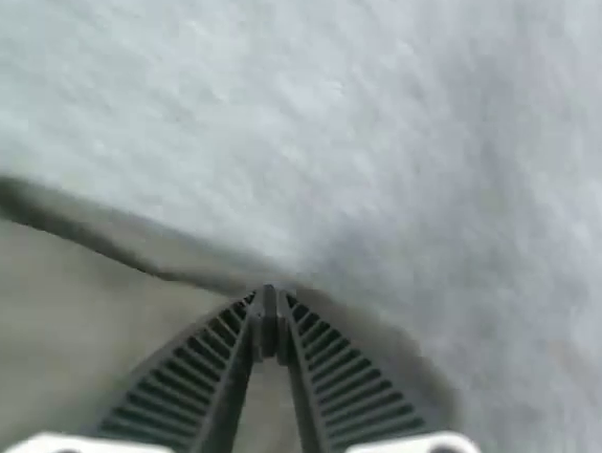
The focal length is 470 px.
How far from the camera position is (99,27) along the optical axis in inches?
6.38

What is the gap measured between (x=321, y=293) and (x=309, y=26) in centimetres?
9.6

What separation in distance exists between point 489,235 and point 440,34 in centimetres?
7.8

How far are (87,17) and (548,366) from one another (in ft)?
0.68

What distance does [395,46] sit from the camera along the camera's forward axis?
17.5cm

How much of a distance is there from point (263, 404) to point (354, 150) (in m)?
0.09

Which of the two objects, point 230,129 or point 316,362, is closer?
point 316,362

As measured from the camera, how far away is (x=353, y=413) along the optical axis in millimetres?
88

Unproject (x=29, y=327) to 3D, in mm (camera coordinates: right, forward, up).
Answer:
(-84, 148, -31)

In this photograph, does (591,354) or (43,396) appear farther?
(591,354)

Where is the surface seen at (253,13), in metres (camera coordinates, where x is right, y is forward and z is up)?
(-0.017, 0.169, 0.076)

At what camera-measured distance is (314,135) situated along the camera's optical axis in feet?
0.56

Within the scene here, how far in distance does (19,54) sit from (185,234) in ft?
0.27

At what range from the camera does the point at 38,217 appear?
0.15m

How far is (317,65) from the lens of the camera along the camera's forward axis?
171mm

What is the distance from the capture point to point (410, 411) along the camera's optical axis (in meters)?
0.09

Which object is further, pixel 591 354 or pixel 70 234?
pixel 591 354

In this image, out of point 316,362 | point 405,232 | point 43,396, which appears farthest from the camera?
point 405,232

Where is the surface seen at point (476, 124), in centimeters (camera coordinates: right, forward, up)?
(6.6, 17.8, 3.9)

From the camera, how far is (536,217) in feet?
0.59

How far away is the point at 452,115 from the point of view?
177 millimetres

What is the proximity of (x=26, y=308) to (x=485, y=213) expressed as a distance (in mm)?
159

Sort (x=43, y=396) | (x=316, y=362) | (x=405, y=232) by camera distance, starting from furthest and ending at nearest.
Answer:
(x=405, y=232)
(x=43, y=396)
(x=316, y=362)
